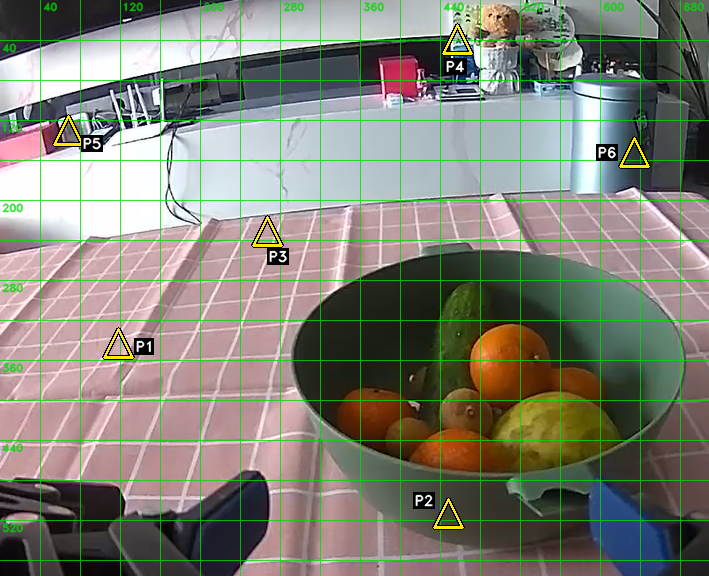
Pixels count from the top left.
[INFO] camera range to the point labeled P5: 2.00 metres.
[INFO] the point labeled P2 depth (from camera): 0.23 metres.
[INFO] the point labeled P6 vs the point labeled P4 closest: The point labeled P6.
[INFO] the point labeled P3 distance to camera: 0.67 metres.
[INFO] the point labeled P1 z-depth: 0.49 metres.
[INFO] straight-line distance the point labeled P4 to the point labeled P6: 0.71 metres.
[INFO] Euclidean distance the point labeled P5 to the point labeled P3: 1.73 metres.
